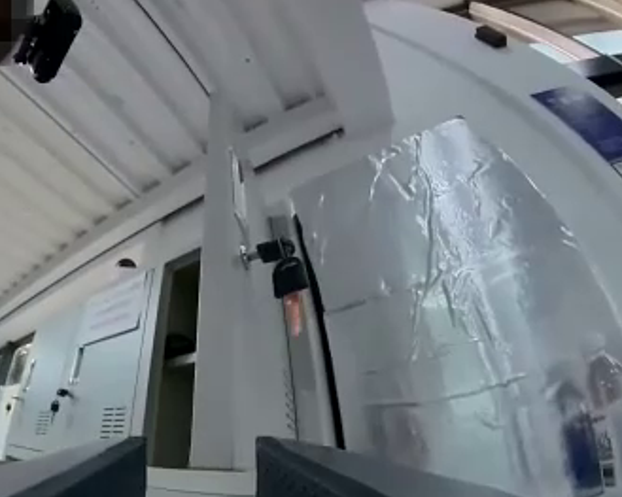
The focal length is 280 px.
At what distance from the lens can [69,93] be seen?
1.002 metres

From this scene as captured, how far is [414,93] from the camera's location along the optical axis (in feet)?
4.731

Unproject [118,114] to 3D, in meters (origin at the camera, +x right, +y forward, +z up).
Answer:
(-0.911, 1.185, 0.734)

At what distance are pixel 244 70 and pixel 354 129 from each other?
57.8 cm

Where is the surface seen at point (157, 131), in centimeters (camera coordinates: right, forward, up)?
(-75.7, 133.2, 65.4)

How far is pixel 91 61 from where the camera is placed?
96.3 centimetres

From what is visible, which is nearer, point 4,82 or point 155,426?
point 155,426

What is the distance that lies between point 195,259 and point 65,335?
1.499 ft

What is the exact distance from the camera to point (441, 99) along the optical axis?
1348mm

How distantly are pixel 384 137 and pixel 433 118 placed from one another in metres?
0.237

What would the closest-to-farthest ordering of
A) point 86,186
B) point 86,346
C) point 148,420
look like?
1. point 148,420
2. point 86,346
3. point 86,186

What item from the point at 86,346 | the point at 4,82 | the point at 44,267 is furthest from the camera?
the point at 44,267

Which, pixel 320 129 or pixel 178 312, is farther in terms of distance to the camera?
pixel 320 129

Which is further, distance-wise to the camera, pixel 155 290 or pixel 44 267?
pixel 44 267

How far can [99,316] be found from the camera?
1.798 feet

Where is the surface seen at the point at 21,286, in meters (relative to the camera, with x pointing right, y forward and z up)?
(-2.456, 1.618, -0.252)

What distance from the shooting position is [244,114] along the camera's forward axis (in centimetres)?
143.4

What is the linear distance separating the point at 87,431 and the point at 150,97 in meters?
1.450

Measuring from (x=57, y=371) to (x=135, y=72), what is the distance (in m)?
1.332

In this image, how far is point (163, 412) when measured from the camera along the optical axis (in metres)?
0.399

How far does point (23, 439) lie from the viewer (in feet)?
1.206

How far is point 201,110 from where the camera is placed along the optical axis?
134.4 cm

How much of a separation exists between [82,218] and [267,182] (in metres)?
1.314
